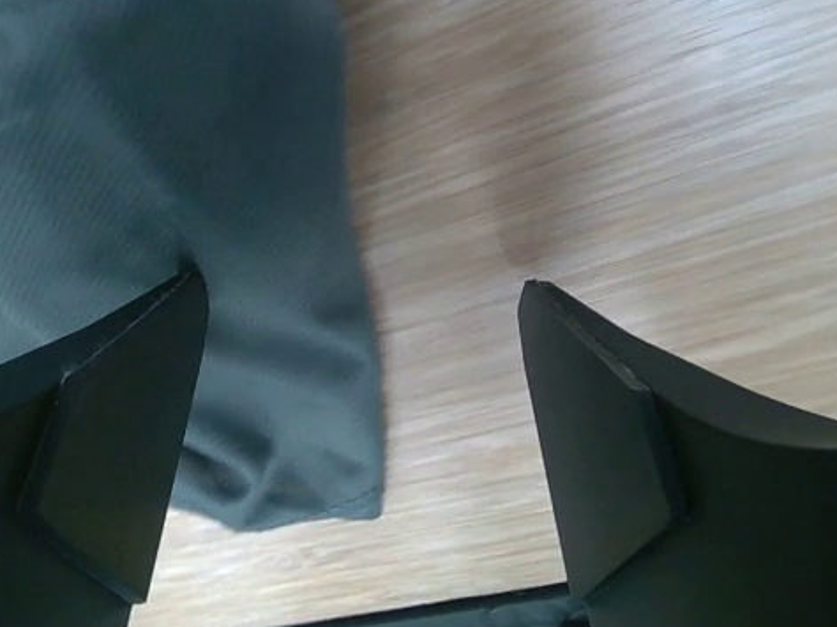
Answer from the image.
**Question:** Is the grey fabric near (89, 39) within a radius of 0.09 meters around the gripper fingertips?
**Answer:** Yep

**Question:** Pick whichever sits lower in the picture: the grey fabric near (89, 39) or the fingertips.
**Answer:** The fingertips

